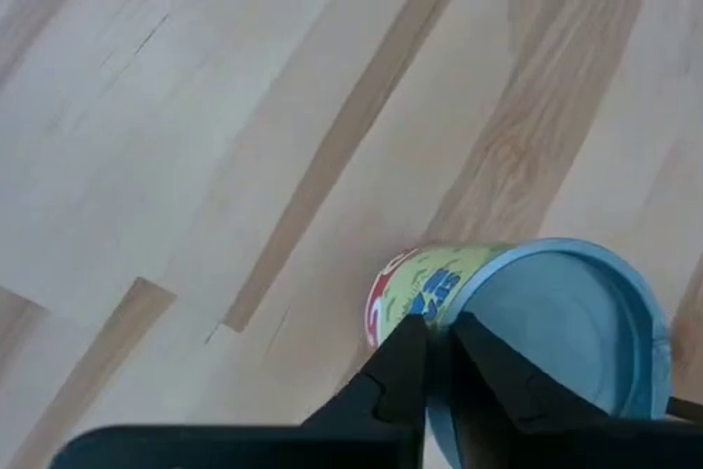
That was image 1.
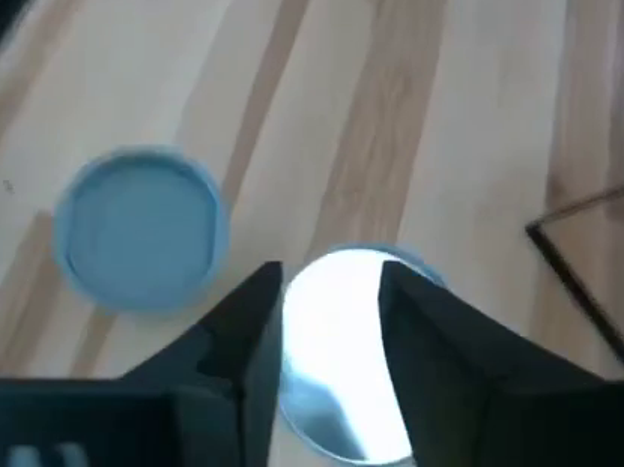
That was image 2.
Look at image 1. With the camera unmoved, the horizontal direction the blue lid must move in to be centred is left.
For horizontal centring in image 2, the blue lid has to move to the right.
